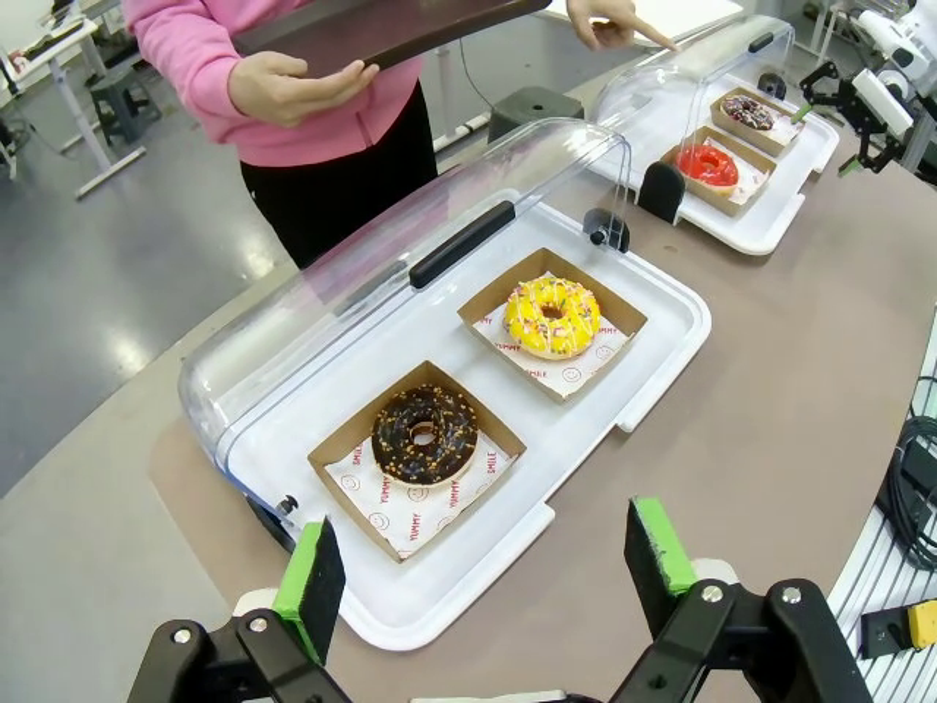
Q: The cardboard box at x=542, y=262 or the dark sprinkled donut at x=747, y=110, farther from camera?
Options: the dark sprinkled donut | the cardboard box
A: the dark sprinkled donut
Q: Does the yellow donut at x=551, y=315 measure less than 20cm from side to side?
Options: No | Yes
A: Yes
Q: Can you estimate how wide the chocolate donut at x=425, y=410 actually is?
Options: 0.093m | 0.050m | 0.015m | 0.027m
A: 0.093m
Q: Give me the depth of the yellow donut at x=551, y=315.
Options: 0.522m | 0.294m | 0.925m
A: 0.522m
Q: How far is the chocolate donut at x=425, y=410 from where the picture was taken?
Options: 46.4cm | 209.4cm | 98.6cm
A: 46.4cm
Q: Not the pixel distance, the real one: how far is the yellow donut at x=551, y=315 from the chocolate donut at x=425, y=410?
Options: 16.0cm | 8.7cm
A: 16.0cm
